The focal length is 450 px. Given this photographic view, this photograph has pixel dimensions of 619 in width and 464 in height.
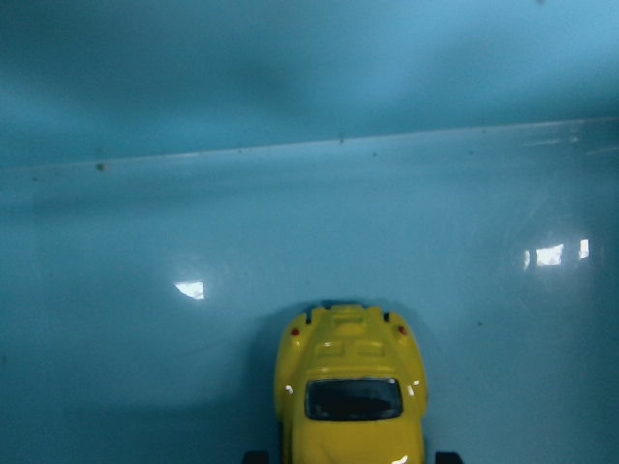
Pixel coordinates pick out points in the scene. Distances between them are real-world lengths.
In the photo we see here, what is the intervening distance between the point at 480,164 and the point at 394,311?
5.9 centimetres

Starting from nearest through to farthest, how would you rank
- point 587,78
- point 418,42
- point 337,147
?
point 418,42 < point 587,78 < point 337,147

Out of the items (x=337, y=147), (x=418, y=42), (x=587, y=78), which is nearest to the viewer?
(x=418, y=42)

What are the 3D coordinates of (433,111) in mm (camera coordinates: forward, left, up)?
(130, -36, 35)

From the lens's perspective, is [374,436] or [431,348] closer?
[374,436]

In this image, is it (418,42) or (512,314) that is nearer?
(418,42)

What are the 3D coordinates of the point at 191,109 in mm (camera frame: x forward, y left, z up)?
(115, 31, 31)

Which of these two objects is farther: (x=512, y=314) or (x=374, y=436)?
(x=512, y=314)

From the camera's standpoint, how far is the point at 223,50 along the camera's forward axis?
83 mm

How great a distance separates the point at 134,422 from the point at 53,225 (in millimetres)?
75

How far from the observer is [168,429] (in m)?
0.158

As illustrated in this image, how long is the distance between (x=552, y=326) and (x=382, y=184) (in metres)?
0.077

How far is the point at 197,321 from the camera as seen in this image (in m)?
0.157

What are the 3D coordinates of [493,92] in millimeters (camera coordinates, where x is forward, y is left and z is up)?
(117, -48, 36)

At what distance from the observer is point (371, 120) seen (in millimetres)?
134

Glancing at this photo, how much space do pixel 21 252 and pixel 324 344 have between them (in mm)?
112

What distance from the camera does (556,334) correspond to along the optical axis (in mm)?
155

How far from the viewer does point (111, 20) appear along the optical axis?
0.233 feet

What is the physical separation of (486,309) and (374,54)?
0.339 feet

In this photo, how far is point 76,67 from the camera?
0.086 meters

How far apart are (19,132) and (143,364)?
0.278ft

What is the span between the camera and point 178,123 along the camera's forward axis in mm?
125

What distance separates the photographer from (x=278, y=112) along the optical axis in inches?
4.77
